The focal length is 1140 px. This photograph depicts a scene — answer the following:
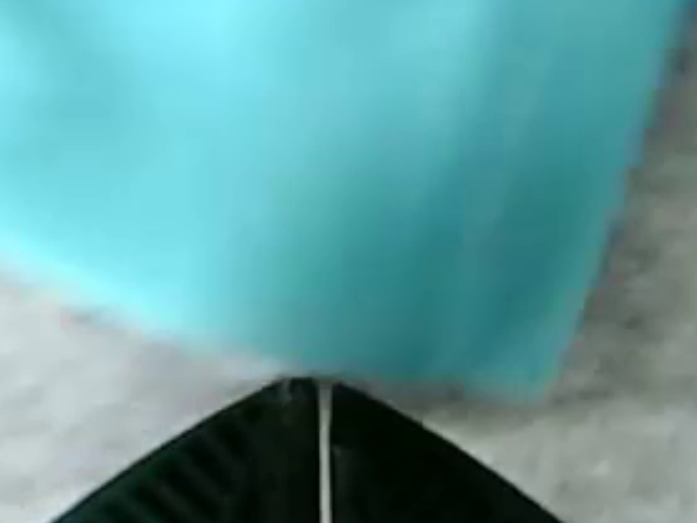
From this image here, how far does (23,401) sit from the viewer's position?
0.128m

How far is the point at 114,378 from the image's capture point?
12.4 cm

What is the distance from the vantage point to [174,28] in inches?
3.68

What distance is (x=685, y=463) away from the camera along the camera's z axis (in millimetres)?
129

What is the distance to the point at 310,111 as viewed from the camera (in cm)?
9.7

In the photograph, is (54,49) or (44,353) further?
(44,353)

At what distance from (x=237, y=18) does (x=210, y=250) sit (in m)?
0.025

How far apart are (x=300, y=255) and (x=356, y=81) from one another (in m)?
0.020

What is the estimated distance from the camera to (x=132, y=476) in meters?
0.109

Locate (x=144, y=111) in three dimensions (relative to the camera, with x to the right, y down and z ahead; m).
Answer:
(-0.018, -0.013, 0.099)

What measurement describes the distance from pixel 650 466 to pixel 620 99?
52 mm

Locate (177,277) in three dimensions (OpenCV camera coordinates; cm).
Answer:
(-1.7, 0.2, 11.1)

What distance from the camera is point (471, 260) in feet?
0.354

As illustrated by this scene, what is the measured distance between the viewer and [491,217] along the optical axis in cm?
10.4

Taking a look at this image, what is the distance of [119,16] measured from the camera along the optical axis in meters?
0.093

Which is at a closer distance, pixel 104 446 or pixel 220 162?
pixel 220 162

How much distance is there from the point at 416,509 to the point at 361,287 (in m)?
0.021

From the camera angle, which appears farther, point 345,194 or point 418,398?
point 418,398

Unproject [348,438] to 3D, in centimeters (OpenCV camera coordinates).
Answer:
(0.0, 1.8, 11.5)

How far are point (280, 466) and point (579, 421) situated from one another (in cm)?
3.3
